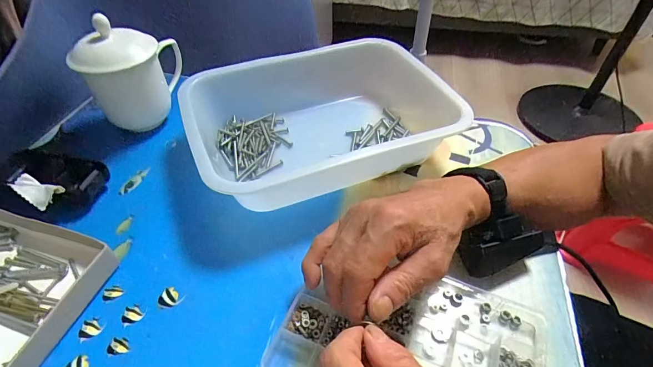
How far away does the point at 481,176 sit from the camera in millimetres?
323

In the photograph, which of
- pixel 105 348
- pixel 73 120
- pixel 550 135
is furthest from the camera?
pixel 550 135

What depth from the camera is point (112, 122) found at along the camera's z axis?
0.450 metres

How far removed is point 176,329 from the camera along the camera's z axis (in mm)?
298

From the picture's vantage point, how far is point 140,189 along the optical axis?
40.4 cm

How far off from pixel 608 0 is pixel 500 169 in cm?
147.7

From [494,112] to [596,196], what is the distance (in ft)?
4.570

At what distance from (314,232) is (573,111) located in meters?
1.277

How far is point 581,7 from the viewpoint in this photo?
1.375 meters

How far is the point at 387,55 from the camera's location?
466 millimetres

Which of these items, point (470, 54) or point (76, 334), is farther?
point (470, 54)

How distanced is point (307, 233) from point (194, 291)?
0.115m

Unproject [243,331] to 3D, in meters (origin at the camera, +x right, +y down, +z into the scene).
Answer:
(-0.068, 0.121, 0.298)

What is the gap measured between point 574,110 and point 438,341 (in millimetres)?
1289

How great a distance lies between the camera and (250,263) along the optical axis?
0.340m

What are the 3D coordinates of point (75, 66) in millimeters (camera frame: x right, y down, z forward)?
(-266, -124, 386)

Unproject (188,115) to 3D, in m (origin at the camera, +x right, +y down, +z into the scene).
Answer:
(-0.144, -0.071, 0.380)

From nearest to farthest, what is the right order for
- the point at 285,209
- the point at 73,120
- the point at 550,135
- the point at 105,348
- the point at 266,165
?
the point at 105,348 < the point at 285,209 < the point at 266,165 < the point at 73,120 < the point at 550,135

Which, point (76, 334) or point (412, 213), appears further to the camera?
point (76, 334)

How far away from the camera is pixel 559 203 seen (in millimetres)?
331

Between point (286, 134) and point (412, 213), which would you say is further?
point (286, 134)

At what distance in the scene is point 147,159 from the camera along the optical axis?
427mm

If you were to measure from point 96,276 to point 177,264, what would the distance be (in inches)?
2.53
